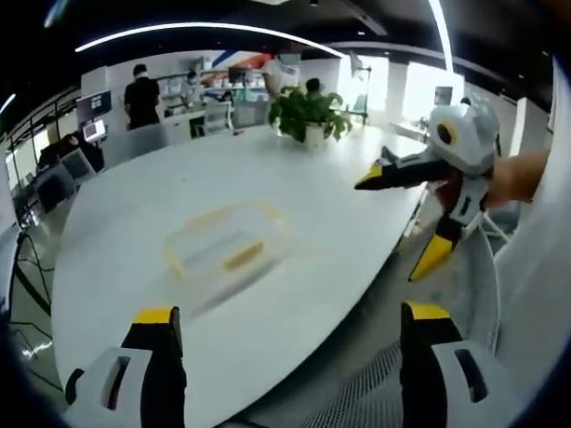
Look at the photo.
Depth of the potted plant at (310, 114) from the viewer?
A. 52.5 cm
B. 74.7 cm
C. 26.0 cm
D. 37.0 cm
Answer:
B.
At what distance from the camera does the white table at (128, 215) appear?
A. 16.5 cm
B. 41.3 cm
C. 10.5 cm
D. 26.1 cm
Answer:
B.
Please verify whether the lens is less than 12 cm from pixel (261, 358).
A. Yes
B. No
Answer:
B.
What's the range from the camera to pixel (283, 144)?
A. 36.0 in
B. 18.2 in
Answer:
A.
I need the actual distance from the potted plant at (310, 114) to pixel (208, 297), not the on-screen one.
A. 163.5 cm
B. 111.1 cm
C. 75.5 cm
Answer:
C.
